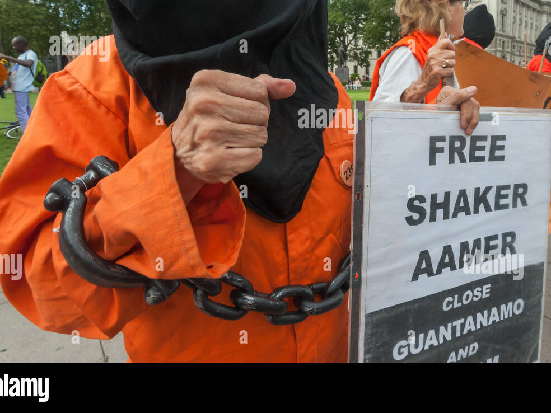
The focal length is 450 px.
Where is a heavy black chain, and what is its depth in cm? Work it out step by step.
Pixel: (165, 288)
Endpoints: (43, 203), (327, 312)
Size in the image = √((327 − 43)² + (312 − 203)²) = 304 px
Actual size ≈ 39.6 cm
Depth = focal length × actual size / size in the image = 450 × 39.6 / 304 = 58.6 cm
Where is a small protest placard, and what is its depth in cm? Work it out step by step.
Pixel: (449, 235)
Endpoints: (439, 359), (458, 115)
Size in the image = √((458 − 439)² + (359 − 115)²) = 245 px
Actual size ≈ 45.0 cm
Depth = focal length × actual size / size in the image = 450 × 45.0 / 245 = 82.7 cm
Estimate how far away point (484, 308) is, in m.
0.882
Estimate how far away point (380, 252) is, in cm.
74.1
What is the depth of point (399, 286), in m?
0.769
